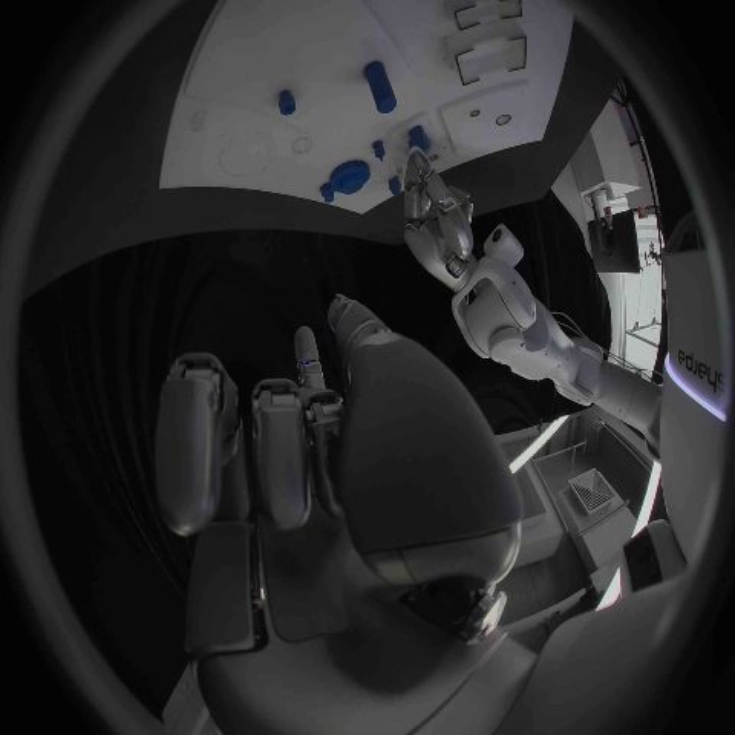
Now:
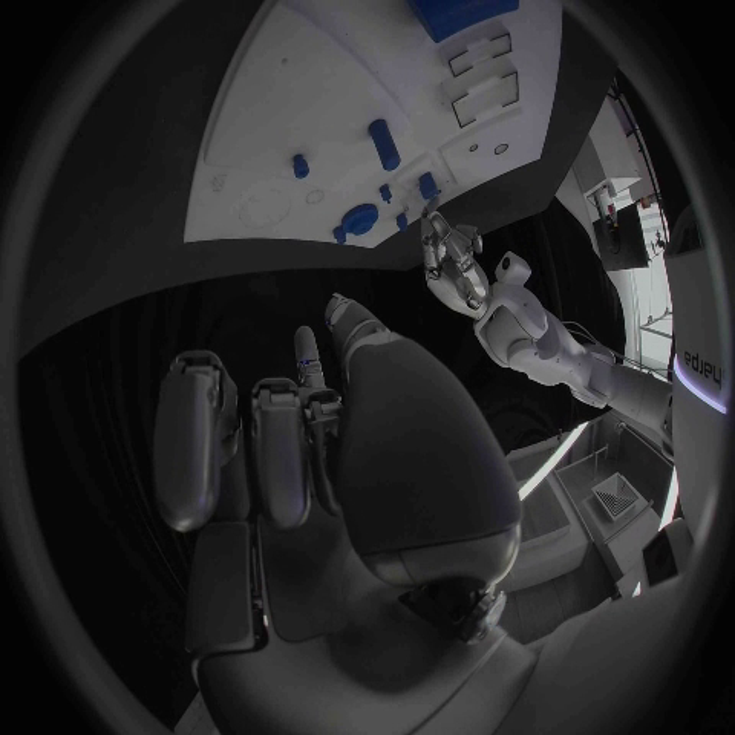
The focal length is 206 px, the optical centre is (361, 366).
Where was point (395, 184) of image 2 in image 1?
[390, 141]
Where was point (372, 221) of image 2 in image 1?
[363, 180]
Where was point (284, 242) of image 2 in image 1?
[267, 196]
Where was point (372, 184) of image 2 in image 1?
[365, 138]
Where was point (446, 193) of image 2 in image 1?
[442, 161]
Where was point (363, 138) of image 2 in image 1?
[358, 81]
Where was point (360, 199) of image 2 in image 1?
[351, 154]
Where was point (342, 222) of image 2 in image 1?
[330, 179]
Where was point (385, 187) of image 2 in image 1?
[378, 143]
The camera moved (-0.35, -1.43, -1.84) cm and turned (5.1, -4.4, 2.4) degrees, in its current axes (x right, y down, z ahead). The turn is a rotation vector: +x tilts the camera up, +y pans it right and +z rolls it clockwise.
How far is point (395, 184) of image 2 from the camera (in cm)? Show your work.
Match in image 1: (390, 141)
Lens distortion: too large to triangulate
Depth ≈ 24.1 cm
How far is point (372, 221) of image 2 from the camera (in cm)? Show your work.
Match in image 1: (363, 180)
Lens distortion: too large to triangulate
Depth ≈ 29.8 cm
